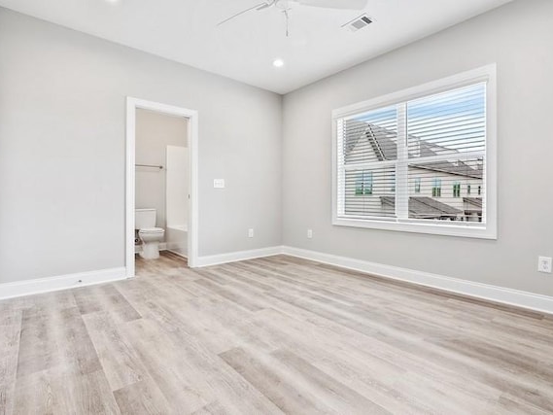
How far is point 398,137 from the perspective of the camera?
3563 mm

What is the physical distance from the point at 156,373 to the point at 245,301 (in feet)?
3.92

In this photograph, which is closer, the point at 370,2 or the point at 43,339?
the point at 43,339

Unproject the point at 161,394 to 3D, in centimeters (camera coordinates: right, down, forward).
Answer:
(-55, 90, 148)

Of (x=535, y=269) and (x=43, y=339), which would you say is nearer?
(x=43, y=339)

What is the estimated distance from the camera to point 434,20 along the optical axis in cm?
294

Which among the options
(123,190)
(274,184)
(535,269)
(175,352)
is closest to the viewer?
(175,352)

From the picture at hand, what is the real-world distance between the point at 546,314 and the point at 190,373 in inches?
109

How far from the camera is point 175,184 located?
565 centimetres

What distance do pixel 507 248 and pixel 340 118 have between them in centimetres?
248

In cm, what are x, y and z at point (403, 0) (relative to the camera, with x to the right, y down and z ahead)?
(112, -182, 265)

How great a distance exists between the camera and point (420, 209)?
3400 millimetres

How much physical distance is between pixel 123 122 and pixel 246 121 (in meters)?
1.76

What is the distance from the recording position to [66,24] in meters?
3.16

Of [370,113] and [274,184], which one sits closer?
[370,113]

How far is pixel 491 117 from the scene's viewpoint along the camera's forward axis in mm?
2758

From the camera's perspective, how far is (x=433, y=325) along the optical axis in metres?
2.25

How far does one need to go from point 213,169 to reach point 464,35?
10.8ft

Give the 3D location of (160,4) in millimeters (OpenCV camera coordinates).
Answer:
(-1043, -1837, 2786)

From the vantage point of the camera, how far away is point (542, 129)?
98.3 inches

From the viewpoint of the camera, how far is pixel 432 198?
10.8 feet

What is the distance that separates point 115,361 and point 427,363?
1.80 meters

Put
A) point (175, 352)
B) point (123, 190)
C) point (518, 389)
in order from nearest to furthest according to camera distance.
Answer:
point (518, 389)
point (175, 352)
point (123, 190)
